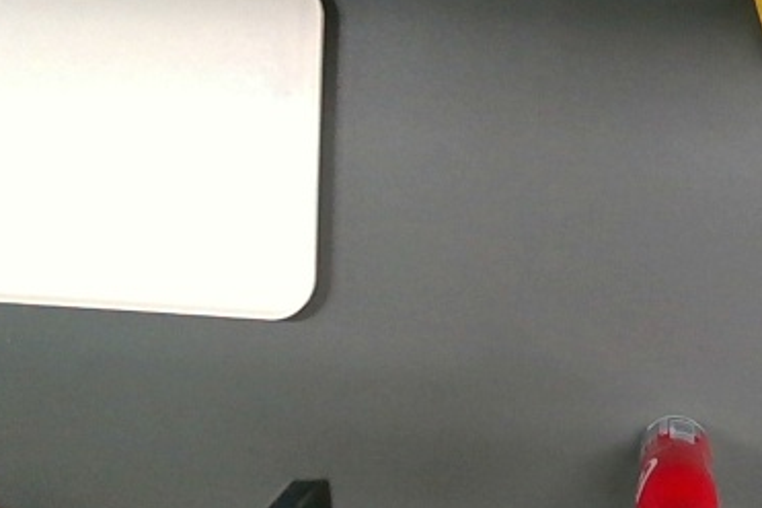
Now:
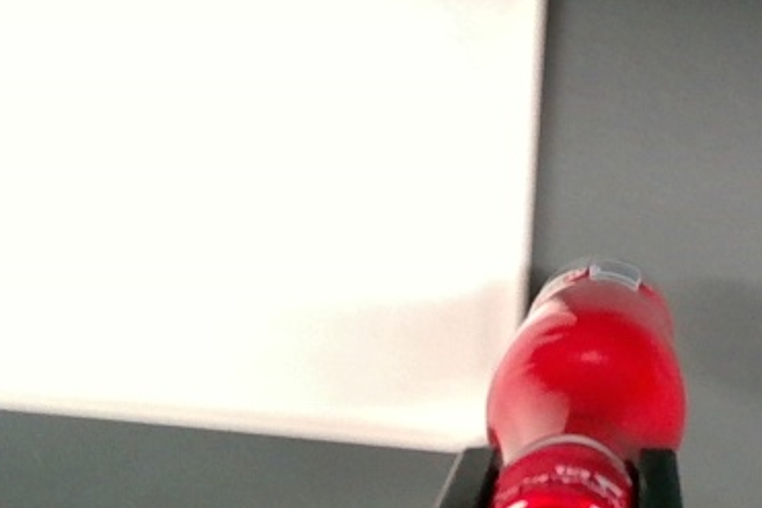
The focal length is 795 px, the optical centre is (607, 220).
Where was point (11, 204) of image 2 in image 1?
out of view
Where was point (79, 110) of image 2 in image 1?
[33, 106]
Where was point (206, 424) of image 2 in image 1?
[117, 310]
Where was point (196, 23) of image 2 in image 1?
[107, 49]
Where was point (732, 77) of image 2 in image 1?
[445, 72]
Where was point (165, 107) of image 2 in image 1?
[88, 103]
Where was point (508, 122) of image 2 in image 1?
[304, 106]
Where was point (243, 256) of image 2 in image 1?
[139, 198]
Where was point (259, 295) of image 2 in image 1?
[150, 223]
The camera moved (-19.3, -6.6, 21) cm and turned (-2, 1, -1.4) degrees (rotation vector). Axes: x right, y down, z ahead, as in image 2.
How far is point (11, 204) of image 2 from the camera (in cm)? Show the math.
Same point in image 1: out of view, so can't triangulate
Depth ~ 41.0 cm
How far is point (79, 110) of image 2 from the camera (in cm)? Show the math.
Same point in image 1: (33, 106)
Lens distortion: small
Without the rotation = (33, 106) rotated by (2, -1, 1.4) degrees = (11, 61)
Disparity in x = 11 - 79 = -68 px
Pixels from centre = 11 - 607 = -596 px
Depth = (focal length * move right - pixels from centre * move ahead) / disparity = (795 * (-19.3) - (-596) * 21) / (-68) = (-15343.5 - (-12516)) / (-68) = -2827.5 / (-68) = 41.6 cm
